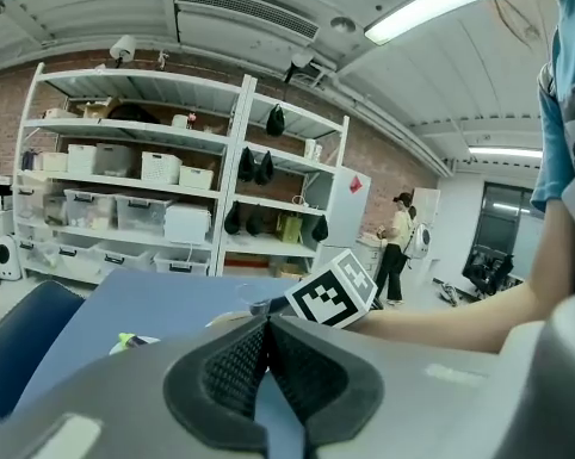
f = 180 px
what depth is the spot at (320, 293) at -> 0.179 metres
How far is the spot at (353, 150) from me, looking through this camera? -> 2.485 metres
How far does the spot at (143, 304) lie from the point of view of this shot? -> 0.312 metres
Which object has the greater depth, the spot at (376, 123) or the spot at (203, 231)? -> The spot at (376, 123)
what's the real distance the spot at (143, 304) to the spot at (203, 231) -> 0.969 metres
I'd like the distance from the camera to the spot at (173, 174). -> 1.189 metres
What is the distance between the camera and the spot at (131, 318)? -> 0.262 metres
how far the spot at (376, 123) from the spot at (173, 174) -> 2.714 metres
